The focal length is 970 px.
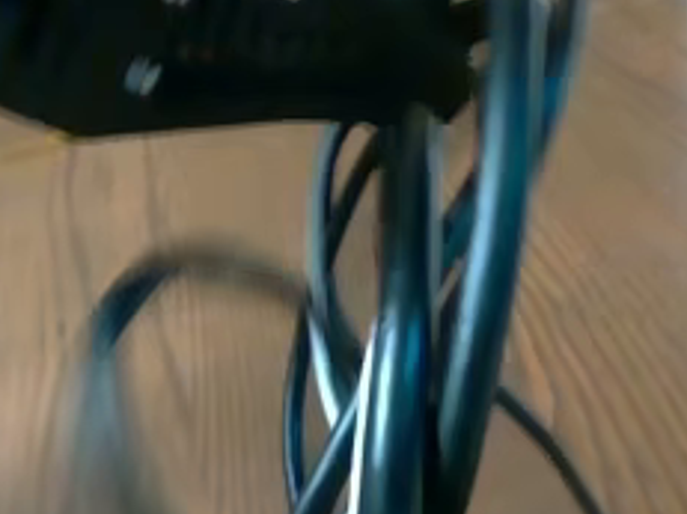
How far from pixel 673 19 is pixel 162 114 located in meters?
0.801

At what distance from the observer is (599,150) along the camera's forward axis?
0.716 meters

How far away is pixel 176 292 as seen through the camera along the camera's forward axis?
662 mm

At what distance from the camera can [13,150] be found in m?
0.894

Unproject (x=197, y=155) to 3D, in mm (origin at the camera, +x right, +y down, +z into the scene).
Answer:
(-122, -84, 825)

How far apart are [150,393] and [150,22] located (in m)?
0.439

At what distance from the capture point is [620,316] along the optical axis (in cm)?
55.6

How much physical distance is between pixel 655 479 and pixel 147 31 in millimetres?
368

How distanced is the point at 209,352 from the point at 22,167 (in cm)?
36.6

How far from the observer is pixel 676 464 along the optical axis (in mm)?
456

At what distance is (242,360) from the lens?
1.923 ft

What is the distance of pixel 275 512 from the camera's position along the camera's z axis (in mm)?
478

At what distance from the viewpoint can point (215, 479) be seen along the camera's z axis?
0.507 m

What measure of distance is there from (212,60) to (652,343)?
0.414 m

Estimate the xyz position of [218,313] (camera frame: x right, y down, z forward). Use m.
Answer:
(-0.081, 0.038, 0.633)

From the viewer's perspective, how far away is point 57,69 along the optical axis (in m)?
0.167

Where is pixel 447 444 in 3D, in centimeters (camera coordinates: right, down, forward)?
(1.0, 1.8, 9.3)

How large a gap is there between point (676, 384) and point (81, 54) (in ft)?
1.356
